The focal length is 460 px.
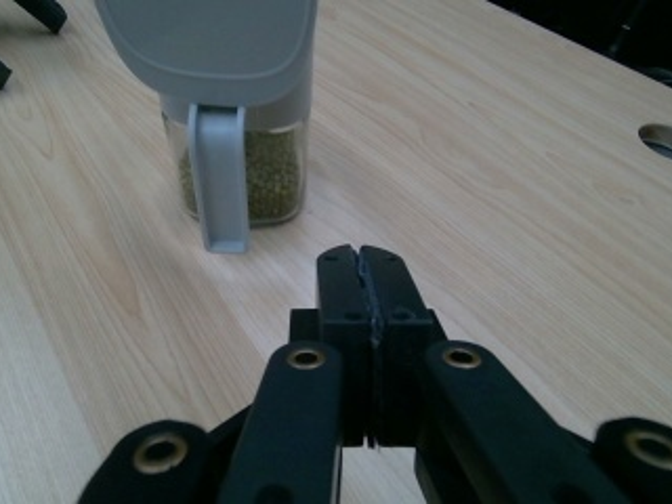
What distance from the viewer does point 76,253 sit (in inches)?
9.52

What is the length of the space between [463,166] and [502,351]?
143 millimetres

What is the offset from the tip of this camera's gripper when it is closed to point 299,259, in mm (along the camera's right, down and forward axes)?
(-25, -2, 142)

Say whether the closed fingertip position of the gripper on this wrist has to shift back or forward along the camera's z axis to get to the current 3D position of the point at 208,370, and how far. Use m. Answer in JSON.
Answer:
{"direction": "forward", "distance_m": 0.095}

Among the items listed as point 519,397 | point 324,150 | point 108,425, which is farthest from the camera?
point 324,150

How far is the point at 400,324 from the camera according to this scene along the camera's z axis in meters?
0.078

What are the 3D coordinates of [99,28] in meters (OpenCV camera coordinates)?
(-0.212, -0.201, 0.399)

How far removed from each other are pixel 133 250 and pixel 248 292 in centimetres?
7.0

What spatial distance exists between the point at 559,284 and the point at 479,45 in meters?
0.285

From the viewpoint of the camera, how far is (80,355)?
0.205 m

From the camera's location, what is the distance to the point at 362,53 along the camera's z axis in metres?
0.413

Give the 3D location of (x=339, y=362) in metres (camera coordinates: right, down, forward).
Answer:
(0.000, 0.017, 0.070)

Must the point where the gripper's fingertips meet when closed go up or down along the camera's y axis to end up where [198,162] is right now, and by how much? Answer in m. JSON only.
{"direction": "up", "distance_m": 0.042}

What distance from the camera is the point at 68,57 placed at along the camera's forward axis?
365 millimetres

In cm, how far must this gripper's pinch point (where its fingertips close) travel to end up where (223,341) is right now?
12.5

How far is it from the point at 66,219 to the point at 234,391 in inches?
5.77

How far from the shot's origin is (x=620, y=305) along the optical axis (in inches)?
10.06

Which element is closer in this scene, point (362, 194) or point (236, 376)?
point (236, 376)

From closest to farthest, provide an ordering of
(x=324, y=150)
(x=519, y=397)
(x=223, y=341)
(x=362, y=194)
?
(x=519, y=397)
(x=223, y=341)
(x=362, y=194)
(x=324, y=150)

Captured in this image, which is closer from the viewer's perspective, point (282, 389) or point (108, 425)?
point (282, 389)

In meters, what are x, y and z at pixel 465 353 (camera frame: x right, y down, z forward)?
(0.020, 0.016, 0.073)

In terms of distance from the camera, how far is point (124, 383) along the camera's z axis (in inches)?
7.86

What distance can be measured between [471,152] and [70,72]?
1.038 feet

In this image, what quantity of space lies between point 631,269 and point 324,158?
0.657 ft

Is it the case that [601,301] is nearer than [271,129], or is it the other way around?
[271,129]

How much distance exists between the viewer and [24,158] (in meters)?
0.284

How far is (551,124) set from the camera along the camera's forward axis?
36.6 cm
